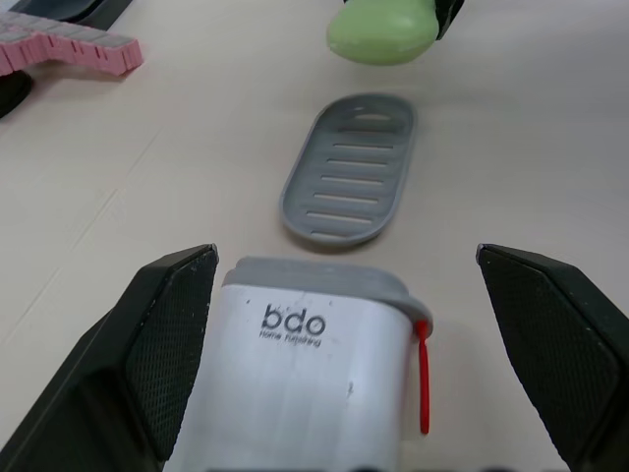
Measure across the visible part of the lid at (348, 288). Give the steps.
Real size ≈ 6.4 cm
Edges: (238, 262), (425, 307)
Size in pixels = √((425 − 238)² + (307 − 262)²) = 192 px
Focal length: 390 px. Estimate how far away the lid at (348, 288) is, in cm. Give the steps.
Depth = focal length × real size / size in pixels = 390 × 6.4 / 192 = 13.0 cm
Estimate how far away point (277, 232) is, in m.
0.17
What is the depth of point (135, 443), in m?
0.06
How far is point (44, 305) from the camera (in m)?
0.18
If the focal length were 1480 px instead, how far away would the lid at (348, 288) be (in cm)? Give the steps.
Depth = focal length × real size / size in pixels = 1480 × 6.4 / 192 = 49.3 cm
